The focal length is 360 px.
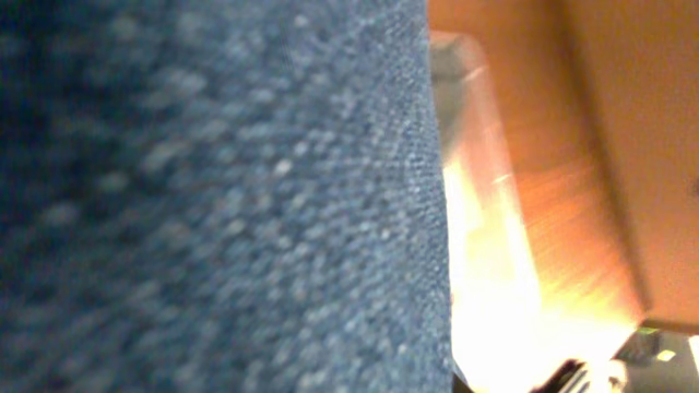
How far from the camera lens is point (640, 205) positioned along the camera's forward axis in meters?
0.769

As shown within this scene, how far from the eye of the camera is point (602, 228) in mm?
741

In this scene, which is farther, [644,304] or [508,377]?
[644,304]

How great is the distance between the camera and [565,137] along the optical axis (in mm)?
723

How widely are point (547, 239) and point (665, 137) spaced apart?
358 millimetres

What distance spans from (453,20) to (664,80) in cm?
46.1

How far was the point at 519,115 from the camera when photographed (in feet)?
2.114

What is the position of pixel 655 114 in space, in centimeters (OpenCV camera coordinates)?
(62.0, -16.9, 71.2)

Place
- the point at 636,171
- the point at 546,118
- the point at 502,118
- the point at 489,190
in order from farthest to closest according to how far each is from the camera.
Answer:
the point at 636,171 > the point at 546,118 > the point at 502,118 > the point at 489,190

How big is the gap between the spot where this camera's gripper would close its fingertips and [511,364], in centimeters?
51.4

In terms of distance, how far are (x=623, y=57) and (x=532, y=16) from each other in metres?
0.208

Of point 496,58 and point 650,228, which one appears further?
point 650,228

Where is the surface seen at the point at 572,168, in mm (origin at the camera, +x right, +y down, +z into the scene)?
(452, -58, 717)

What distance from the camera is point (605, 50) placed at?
0.757m

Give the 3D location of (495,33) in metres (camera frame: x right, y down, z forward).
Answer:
(0.266, -0.302, 0.648)

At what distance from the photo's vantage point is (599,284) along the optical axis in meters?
0.696

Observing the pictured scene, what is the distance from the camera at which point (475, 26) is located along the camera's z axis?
2.032 feet

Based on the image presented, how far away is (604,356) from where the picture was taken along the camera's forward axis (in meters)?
0.660

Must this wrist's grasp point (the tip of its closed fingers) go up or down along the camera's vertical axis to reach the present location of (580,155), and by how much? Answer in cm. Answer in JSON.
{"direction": "up", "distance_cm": 12.2}

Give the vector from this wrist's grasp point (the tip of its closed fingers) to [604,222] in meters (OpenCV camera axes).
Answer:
(0.545, 0.020, 0.658)

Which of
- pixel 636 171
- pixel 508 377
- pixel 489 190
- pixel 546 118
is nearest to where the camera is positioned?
pixel 489 190

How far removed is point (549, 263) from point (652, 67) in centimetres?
46.0

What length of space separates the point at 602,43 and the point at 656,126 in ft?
0.687

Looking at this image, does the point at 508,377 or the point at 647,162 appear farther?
the point at 647,162

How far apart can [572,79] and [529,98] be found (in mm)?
214

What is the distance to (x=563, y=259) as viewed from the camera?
64.0cm
